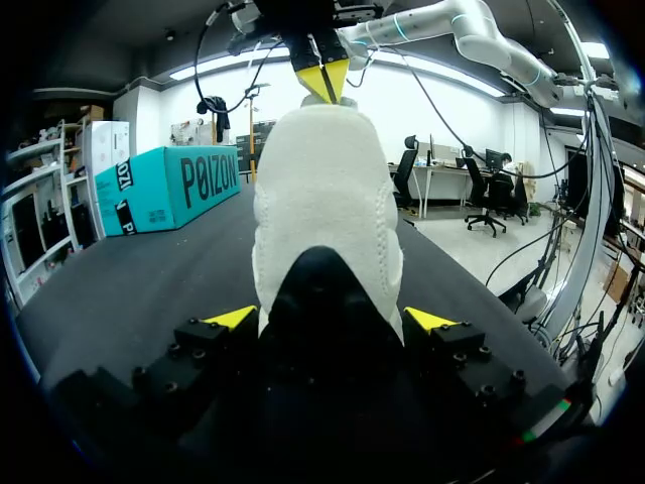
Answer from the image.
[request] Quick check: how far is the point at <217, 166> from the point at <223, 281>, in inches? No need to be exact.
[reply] 17 in
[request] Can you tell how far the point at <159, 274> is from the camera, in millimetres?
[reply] 180 mm
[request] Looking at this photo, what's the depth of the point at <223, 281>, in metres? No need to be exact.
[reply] 0.18 m
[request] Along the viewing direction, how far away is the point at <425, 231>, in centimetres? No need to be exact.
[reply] 235 cm
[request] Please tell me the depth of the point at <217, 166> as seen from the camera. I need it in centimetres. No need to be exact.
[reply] 50 cm
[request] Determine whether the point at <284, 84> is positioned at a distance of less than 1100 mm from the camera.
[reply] no
